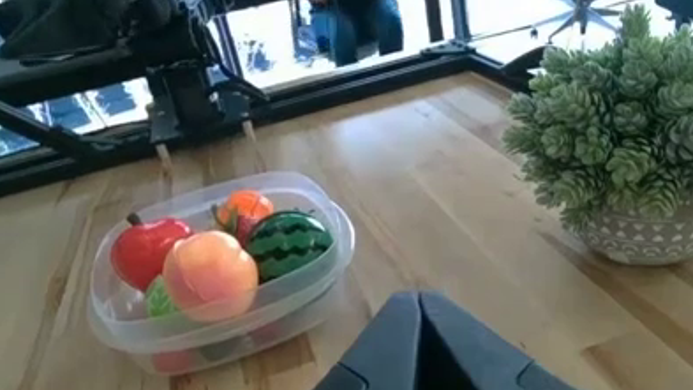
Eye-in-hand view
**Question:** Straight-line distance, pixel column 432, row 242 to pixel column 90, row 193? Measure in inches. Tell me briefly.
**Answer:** Approximately 16.1 inches.

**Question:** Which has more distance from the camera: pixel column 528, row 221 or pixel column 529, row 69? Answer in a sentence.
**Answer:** Pixel column 529, row 69 lies farther out.

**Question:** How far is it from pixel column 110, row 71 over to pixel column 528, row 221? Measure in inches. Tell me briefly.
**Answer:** About 32.1 inches.

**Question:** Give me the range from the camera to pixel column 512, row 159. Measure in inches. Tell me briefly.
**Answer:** 20.5 inches or so.

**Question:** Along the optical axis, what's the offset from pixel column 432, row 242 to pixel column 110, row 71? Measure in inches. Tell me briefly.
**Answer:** By about 22.5 inches.

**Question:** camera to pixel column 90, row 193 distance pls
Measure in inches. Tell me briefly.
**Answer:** 25.1 inches from the camera.

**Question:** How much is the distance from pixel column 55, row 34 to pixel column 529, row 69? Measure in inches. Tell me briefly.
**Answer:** Looks like 19.7 inches.

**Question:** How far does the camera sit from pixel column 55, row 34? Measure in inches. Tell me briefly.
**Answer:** Around 20.0 inches.

